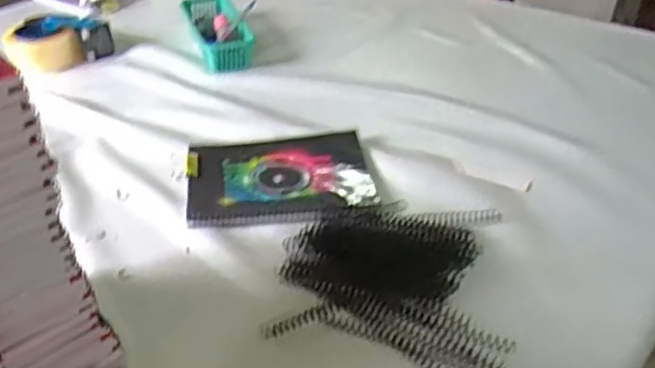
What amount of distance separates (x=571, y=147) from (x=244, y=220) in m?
0.391

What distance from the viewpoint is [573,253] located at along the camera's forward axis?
0.638 metres

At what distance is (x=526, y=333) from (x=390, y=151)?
292 millimetres

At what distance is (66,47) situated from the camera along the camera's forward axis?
3.155 ft

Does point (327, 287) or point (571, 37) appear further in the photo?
point (571, 37)

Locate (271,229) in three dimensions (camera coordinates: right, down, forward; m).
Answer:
(-0.060, 0.049, 0.651)

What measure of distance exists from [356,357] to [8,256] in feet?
0.946

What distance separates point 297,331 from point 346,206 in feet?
0.569

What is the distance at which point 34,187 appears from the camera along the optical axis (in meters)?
0.396

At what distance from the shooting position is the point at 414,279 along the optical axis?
22.93 inches

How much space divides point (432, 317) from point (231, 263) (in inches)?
7.82

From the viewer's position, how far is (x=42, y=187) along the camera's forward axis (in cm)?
40.3

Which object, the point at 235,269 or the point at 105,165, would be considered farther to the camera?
the point at 105,165

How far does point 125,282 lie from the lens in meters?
0.594

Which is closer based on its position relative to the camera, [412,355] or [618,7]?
[412,355]

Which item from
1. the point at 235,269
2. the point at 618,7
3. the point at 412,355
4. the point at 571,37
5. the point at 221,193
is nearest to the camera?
the point at 412,355

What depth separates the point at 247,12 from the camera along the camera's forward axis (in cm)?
98.7

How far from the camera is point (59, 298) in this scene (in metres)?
0.454

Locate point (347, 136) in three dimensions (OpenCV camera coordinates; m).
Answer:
(0.022, -0.056, 0.780)

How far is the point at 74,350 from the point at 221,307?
137 millimetres

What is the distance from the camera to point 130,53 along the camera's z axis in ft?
3.203

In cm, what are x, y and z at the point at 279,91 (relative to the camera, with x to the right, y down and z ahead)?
(-7.3, -13.4, 92.2)

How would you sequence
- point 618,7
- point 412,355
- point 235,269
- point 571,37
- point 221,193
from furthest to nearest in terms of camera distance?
point 618,7
point 571,37
point 221,193
point 235,269
point 412,355
